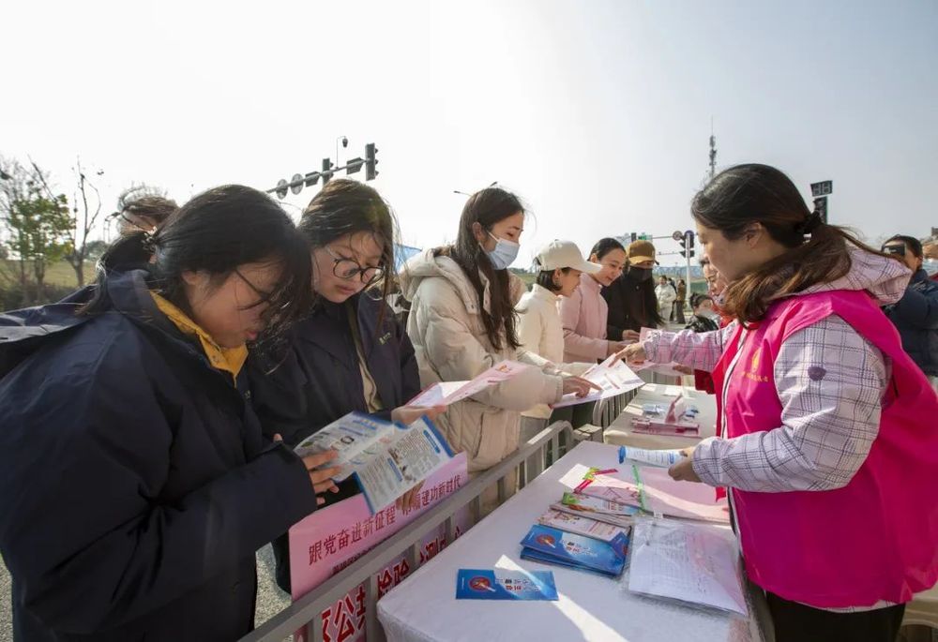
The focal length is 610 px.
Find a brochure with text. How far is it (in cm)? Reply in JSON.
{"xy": [380, 454], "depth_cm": 113.5}
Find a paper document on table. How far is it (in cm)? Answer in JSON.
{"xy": [650, 492], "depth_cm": 155.0}
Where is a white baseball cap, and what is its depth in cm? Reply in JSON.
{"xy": [565, 257], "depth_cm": 255.6}
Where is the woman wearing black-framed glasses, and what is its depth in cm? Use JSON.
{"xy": [340, 331], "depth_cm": 139.6}
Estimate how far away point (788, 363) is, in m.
1.064
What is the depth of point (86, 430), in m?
0.785
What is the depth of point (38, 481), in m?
0.764
